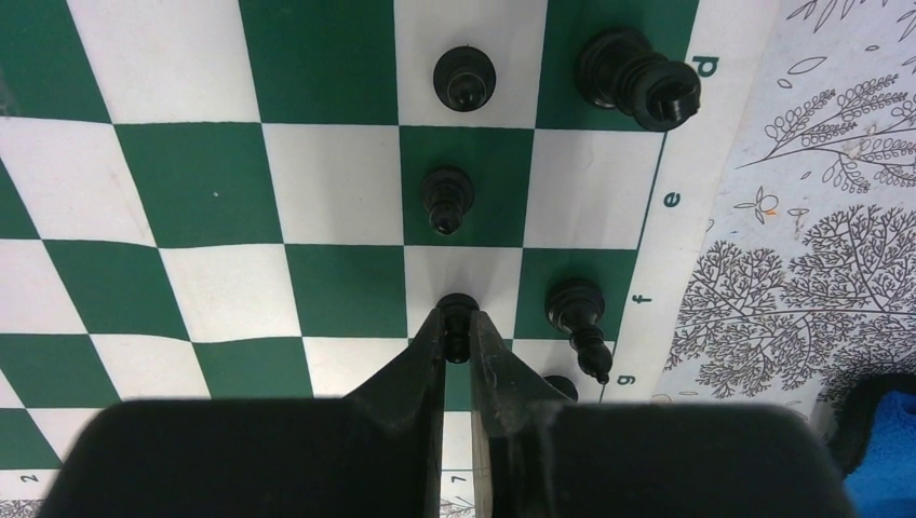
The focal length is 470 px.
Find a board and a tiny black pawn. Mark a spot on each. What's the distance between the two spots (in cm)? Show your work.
Board: pixel (230, 269), depth ≈ 14.7 cm
Tiny black pawn: pixel (446, 188), depth ≈ 12.9 cm
Difference in the image plane ≈ 7.3 cm
Depth difference = 14.7 - 12.9 = 1.8 cm
Total distance = √(difference in the image plane² + depth difference²) = √(7.3² + 1.8²) = 7.5 cm
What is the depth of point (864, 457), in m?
0.173
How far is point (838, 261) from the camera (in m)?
0.153
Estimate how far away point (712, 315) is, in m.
0.163
